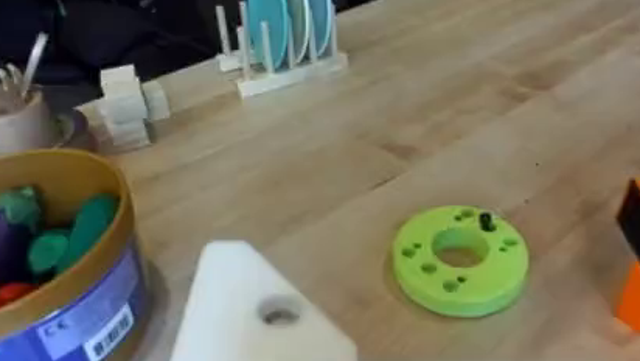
viewer distance to pixel column 372, row 296 - 37.5 centimetres.
distance camera to pixel column 14, row 47 - 172.6 centimetres.
greater camera distance (pixel column 97, row 221, pixel column 451, row 159) - Pixel column 451, row 159.
extra depth of pixel column 135, row 203 over pixel column 580, row 280 - 11.2 centimetres.
pixel column 443, row 330 observed depth - 34.7 centimetres.
